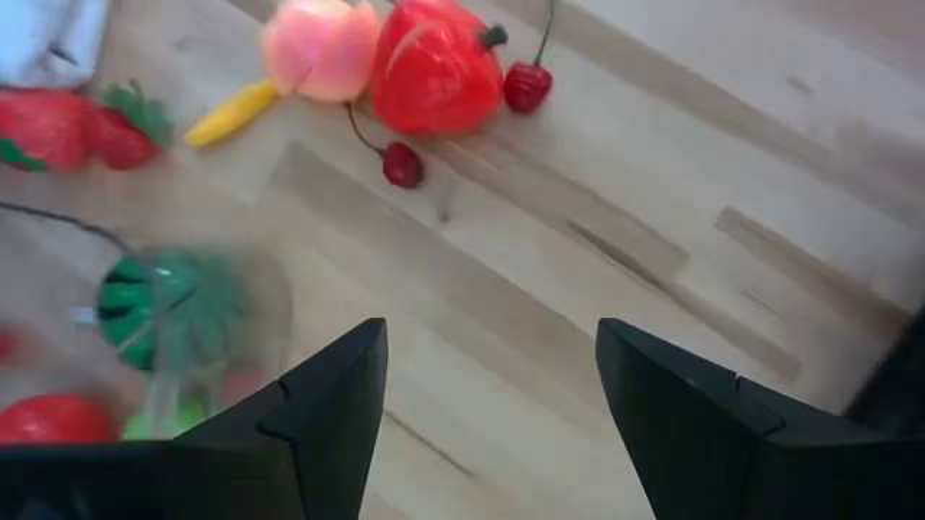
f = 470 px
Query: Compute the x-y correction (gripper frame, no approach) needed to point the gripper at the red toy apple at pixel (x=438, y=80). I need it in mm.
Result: 20 millimetres to the left / 56 millimetres up
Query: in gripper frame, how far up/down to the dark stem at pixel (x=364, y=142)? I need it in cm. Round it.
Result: 3 centimetres up
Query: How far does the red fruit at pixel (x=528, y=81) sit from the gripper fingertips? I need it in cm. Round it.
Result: 15 centimetres
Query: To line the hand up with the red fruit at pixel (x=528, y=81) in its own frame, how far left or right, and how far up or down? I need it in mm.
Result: 20 millimetres to the right / 55 millimetres up
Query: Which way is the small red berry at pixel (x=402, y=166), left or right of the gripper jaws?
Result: Left
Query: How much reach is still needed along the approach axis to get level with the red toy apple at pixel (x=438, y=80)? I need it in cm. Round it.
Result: 11 centimetres
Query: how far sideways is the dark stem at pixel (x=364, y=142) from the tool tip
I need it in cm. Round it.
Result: 6 centimetres to the left
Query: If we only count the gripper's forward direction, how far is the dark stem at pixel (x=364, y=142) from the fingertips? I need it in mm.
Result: 146 millimetres
